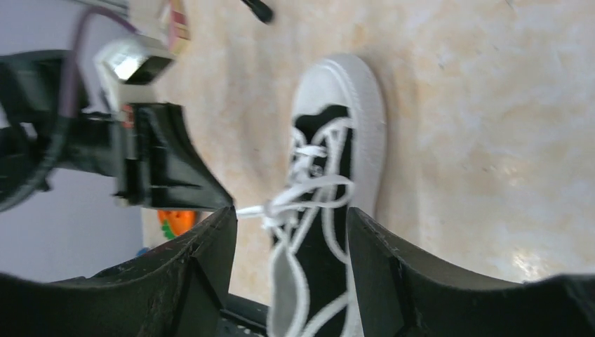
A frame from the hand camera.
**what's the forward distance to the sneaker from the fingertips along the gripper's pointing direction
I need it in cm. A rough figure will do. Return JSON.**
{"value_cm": 9}

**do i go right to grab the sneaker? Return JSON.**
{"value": true}

